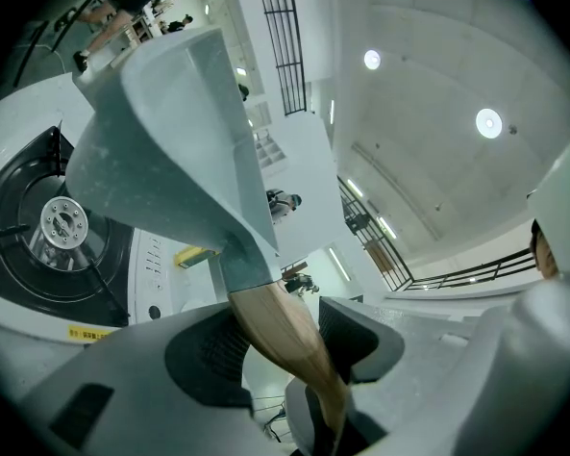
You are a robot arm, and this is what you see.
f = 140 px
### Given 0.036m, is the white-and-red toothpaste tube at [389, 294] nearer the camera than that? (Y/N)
This image doesn't seem to have a white-and-red toothpaste tube in it.

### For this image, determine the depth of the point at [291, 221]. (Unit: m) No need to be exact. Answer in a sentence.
I'd estimate 2.0m.

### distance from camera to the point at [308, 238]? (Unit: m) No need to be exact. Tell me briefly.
Maybe 2.0m.

